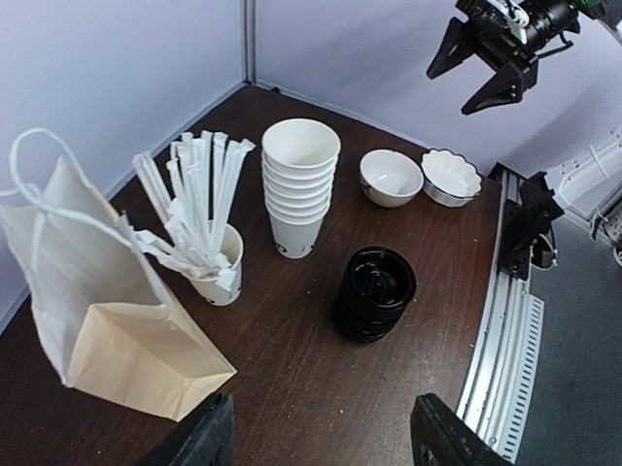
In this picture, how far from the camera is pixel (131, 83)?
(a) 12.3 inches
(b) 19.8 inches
b
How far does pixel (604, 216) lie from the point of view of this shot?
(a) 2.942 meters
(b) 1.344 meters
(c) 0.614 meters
c
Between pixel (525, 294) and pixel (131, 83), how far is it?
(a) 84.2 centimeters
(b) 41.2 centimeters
a
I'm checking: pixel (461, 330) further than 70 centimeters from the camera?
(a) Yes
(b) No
b
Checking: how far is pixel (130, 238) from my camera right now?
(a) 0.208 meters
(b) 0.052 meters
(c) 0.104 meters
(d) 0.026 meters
a
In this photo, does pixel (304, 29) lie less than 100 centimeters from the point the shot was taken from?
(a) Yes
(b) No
a
